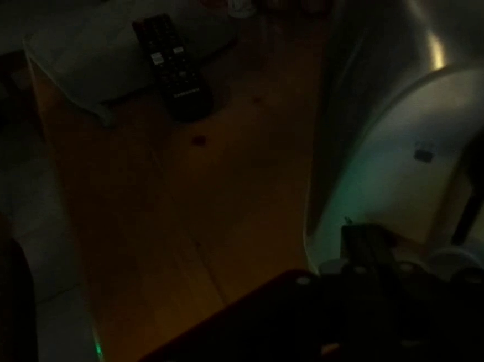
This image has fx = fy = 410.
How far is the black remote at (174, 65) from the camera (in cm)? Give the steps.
Physical span ≈ 4.1 cm
Endpoints: (154, 76), (190, 58)
Span in the image = sqrt((190 - 154)^2 + (76 - 58)^2) = 40 px
Distance from the camera = focal length * physical span / span in the image = 410 * 4.1 / 40 = 42.0 cm
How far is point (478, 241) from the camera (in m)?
0.154
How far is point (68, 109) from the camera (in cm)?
42.2
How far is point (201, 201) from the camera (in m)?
0.329
